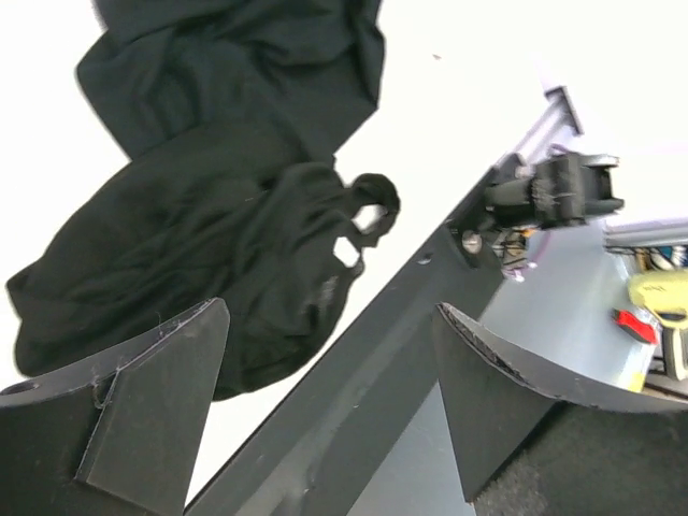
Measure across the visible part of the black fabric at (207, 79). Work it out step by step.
Actual span ~ 27.8 cm
Edges: (79, 79), (380, 79)
Span in pixels = 380 - 79 = 301 px
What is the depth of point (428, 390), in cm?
48.1
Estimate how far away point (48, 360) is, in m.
0.257
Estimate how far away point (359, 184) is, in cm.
40.1
